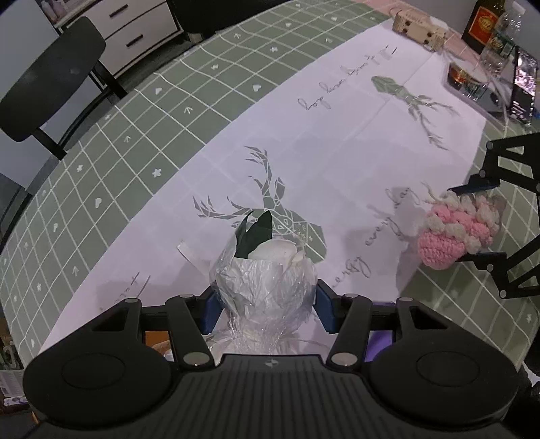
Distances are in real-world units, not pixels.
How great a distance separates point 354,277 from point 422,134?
22.4 cm

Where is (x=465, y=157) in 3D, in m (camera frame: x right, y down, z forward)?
(0.283, -0.098, 0.277)

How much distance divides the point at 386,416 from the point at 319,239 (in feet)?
0.75

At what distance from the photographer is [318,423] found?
4.0 centimetres

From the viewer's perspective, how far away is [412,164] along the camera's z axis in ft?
0.92

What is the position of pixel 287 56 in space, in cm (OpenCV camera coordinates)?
(2.7, -28.2, 35.4)

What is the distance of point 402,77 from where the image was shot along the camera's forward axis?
328mm

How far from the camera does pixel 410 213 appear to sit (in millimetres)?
263

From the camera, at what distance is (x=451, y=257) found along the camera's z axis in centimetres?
17.5

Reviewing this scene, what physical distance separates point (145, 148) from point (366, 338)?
14.12 inches

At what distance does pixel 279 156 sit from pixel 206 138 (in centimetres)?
10.3

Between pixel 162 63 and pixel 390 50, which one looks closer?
pixel 390 50

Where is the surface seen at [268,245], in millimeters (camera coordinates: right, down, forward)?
(-2, 10, 120)

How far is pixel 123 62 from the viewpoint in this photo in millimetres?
1298

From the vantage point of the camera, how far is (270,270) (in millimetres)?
113

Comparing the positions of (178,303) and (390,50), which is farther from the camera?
(390,50)

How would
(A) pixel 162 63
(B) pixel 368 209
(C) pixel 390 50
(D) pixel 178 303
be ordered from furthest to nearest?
(A) pixel 162 63 → (C) pixel 390 50 → (B) pixel 368 209 → (D) pixel 178 303

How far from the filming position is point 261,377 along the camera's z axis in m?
0.05

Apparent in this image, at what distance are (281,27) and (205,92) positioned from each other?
22.6 centimetres

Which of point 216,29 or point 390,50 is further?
point 216,29

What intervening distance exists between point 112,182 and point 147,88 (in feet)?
0.61

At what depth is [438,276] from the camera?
0.24 metres

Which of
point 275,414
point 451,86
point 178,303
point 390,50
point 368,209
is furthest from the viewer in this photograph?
point 390,50
